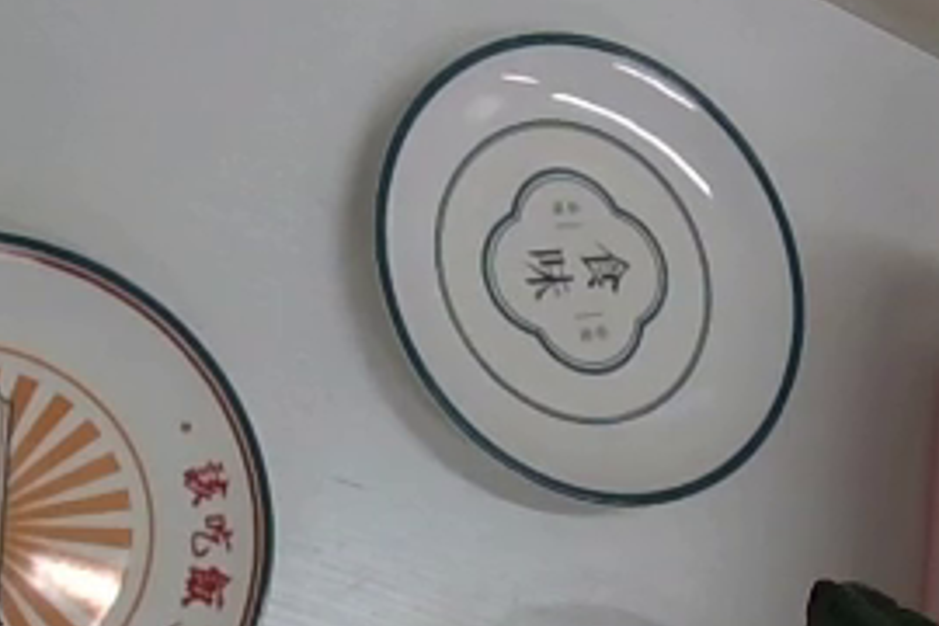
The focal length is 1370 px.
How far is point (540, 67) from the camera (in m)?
0.51
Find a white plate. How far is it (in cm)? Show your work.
Location: (592, 290)
Endpoints: (478, 50), (698, 488)
Apparent size = sqrt((698 - 478)^2 + (488 - 50)^2) = 490 px
Real size ≈ 18.0 cm
Distance = focal length * real size / apparent size = 1370 * 18.0 / 490 = 50.3 cm
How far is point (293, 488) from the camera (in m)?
0.45
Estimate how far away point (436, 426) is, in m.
0.47
